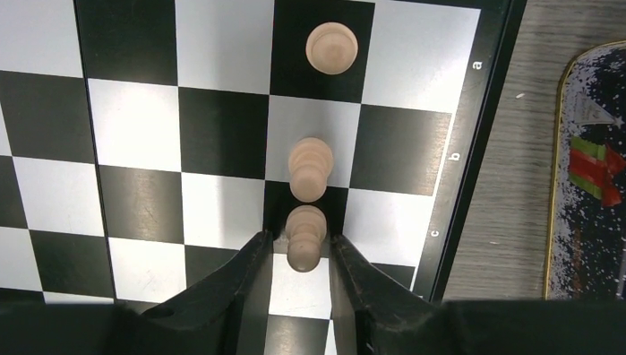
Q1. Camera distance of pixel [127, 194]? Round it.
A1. Approx. 15 centimeters

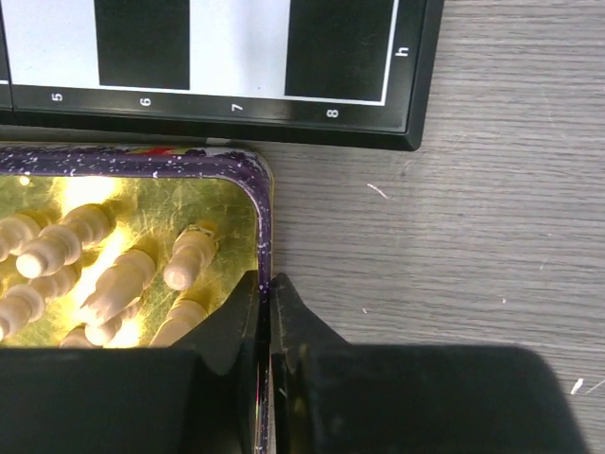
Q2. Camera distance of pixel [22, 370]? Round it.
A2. Approx. 3 centimeters

